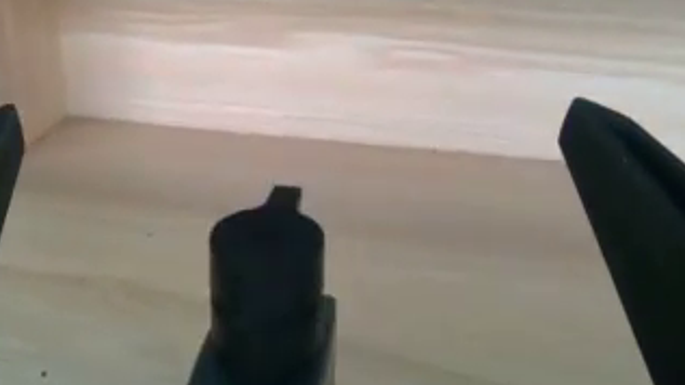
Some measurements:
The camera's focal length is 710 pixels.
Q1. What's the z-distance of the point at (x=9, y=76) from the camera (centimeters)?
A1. 47.4

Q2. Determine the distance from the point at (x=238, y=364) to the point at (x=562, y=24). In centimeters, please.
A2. 31.9

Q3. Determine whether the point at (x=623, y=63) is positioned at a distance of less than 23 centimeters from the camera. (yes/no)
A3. no

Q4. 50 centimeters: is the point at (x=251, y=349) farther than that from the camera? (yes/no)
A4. no

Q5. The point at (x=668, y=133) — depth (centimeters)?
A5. 45.7

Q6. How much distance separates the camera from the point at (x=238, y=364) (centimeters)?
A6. 18.8

